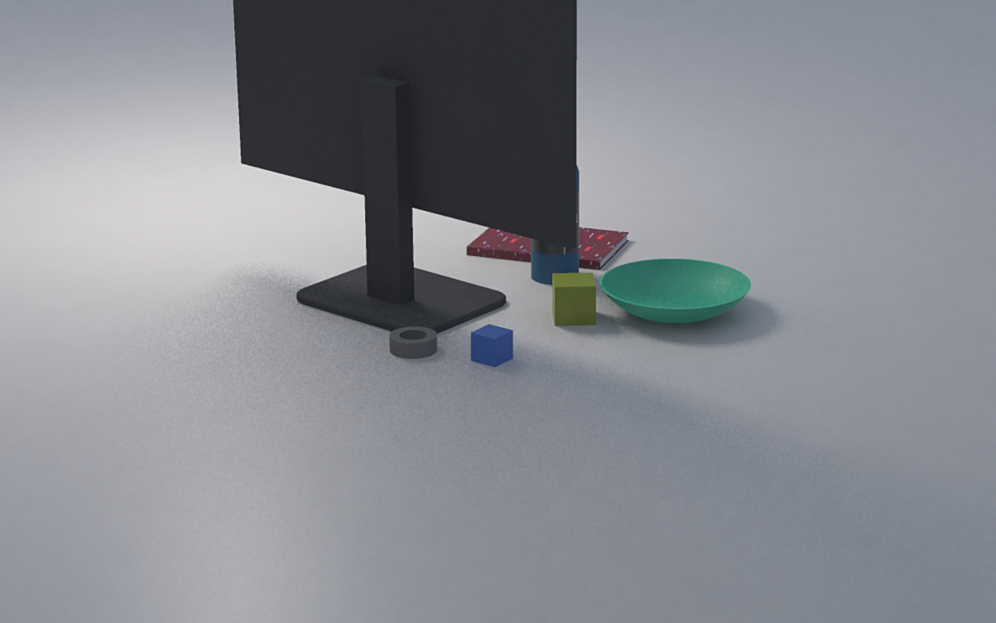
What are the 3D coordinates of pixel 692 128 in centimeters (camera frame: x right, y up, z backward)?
(29.8, 28.0, -349.5)

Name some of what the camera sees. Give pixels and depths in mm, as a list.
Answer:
- bowl [675, 289]: 2792 mm

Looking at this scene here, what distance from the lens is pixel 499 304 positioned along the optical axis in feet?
9.032

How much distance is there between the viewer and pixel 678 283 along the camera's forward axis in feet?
9.179

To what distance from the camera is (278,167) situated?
2.854 m

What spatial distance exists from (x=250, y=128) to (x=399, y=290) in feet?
1.023

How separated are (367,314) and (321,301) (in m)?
0.073

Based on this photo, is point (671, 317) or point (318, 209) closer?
point (671, 317)

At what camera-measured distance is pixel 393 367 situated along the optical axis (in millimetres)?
2576

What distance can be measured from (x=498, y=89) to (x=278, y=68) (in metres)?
0.356

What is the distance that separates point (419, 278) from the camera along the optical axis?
2.830 meters

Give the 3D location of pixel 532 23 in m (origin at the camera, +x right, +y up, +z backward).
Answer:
(0.038, 0.318, -2.518)

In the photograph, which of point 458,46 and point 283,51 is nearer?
point 458,46

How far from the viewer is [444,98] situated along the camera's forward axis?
2.636 m

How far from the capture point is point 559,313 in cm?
269.2

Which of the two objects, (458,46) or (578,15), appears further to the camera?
(578,15)

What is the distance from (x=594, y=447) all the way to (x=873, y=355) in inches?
16.32

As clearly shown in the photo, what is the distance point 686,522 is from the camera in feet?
7.192
